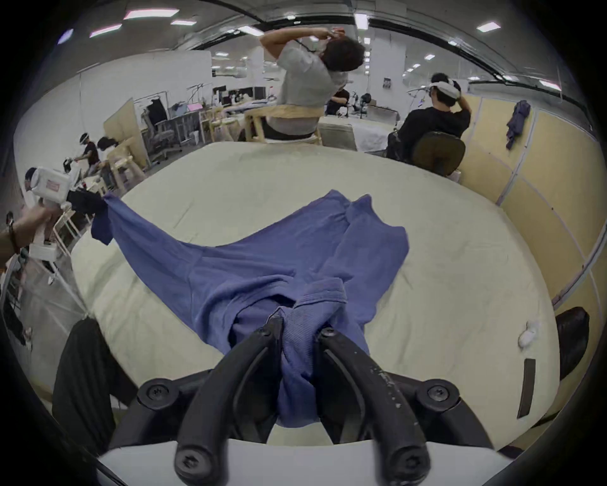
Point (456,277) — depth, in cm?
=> 30.4 centimetres
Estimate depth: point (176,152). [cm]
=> 268.1 centimetres
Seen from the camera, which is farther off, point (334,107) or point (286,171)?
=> point (334,107)
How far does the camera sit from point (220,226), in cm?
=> 40.5 centimetres
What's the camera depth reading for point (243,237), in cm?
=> 38.0 centimetres
